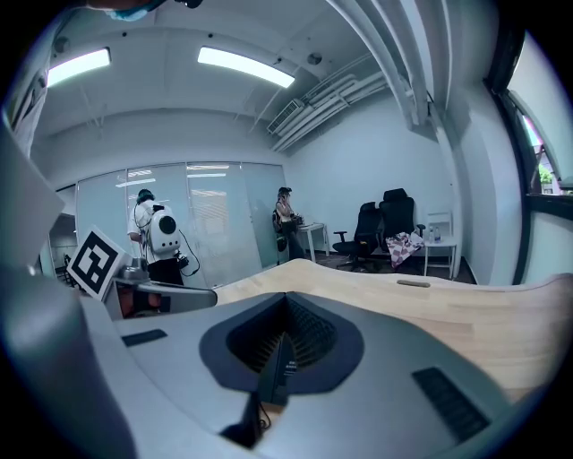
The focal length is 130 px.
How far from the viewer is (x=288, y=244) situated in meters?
2.626

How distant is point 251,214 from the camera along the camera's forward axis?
9.104ft

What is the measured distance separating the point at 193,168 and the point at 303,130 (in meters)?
2.283

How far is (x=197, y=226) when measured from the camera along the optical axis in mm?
2168

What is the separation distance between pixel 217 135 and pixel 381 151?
3128 mm

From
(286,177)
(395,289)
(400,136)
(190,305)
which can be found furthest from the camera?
(286,177)

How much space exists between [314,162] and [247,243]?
224.2 cm

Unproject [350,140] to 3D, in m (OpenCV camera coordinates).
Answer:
(1.157, -1.552, 2.075)

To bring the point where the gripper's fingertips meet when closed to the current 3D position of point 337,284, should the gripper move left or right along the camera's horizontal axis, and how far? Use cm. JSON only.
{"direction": "right", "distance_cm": 20.2}

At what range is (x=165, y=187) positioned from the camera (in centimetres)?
185.3

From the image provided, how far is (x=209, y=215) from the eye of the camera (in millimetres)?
2302

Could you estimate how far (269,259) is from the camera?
2926 millimetres

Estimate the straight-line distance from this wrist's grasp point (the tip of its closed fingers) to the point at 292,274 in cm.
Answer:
58.7

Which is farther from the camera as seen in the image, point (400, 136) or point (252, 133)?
point (252, 133)

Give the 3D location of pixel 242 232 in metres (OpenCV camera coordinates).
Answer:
(-0.887, 0.129, 2.636)

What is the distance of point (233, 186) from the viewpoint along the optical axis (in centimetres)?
259.0

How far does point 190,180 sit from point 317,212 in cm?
264.3

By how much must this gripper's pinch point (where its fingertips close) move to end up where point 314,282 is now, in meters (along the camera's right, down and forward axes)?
(0.125, 0.184, 0.430)

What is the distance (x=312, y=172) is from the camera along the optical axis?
2852 mm

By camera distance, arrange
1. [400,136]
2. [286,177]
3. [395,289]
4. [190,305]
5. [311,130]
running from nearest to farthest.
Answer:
[190,305]
[395,289]
[400,136]
[311,130]
[286,177]

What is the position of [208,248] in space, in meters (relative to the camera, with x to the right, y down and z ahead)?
(-1.425, 0.412, 2.249)

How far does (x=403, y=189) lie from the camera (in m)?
1.583

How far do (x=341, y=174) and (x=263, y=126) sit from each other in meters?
2.368

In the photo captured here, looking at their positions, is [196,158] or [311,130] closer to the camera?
[196,158]

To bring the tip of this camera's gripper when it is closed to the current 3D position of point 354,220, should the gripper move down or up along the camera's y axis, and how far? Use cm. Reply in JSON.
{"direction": "up", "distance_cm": 14.8}

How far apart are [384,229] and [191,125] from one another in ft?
13.213
